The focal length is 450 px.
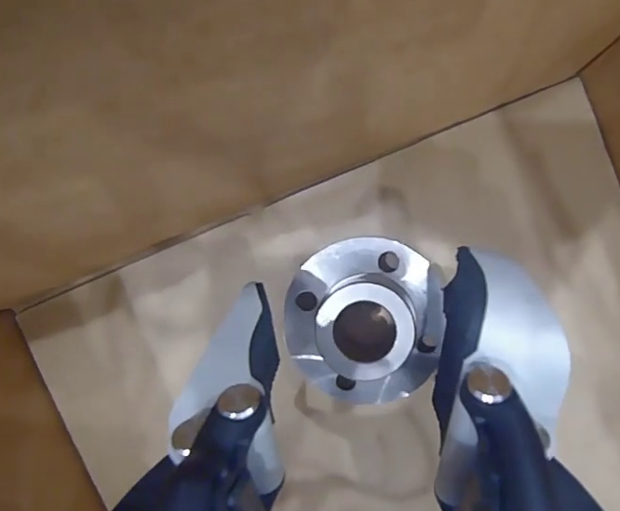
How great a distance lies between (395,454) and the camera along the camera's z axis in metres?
0.15

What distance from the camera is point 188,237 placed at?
0.16 metres

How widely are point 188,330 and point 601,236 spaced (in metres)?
0.15

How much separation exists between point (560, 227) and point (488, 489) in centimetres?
10.5

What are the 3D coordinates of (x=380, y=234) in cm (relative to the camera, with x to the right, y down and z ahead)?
(2.3, -0.7, 15.2)

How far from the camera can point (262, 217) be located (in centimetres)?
15.9

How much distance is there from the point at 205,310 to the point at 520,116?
127mm

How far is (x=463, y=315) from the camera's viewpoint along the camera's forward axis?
0.325 feet

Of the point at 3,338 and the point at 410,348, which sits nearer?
the point at 410,348

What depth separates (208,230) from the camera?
160 mm

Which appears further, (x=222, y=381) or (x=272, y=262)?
(x=272, y=262)

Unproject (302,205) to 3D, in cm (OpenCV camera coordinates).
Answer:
(-0.3, -1.7, 15.7)

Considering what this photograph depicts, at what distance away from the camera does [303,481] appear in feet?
0.52

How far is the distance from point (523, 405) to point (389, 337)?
0.06 meters

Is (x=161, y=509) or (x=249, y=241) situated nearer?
(x=161, y=509)

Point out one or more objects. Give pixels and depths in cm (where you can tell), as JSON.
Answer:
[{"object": "round metal flange", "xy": [363, 331], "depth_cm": 13.6}, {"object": "cardboard box", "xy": [352, 3]}]

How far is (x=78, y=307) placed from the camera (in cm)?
17.1

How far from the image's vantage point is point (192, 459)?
0.08 meters
